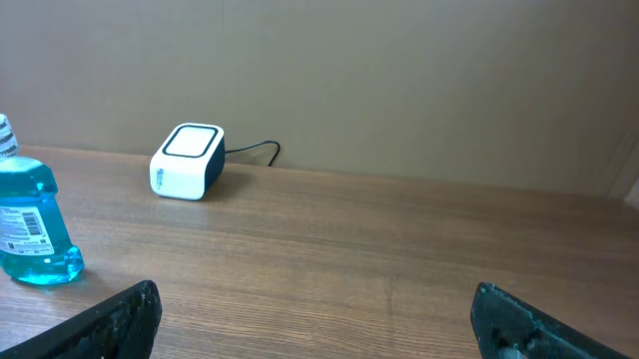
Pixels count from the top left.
Operator: Approach-axis distance from fingertips to the white barcode scanner, please.
Robot: Approximately 38.7 centimeters
Operator: Does the white barcode scanner sit on the left-hand side of the gripper in this picture?
Robot: Yes
Operator: if the hand moves 9 centimeters straight ahead, does it still fall short of the blue mouthwash bottle
Robot: Yes
Operator: Q: lateral offset of the blue mouthwash bottle from the end effector's fingertips.
Robot: 27.5 centimeters left
